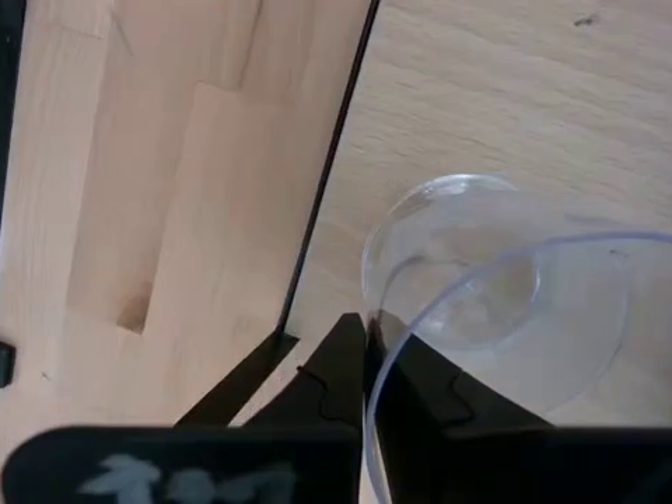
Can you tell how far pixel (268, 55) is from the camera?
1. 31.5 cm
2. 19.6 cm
2
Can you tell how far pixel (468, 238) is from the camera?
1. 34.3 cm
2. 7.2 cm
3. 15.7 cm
3
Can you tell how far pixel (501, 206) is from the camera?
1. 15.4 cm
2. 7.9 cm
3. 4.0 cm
1
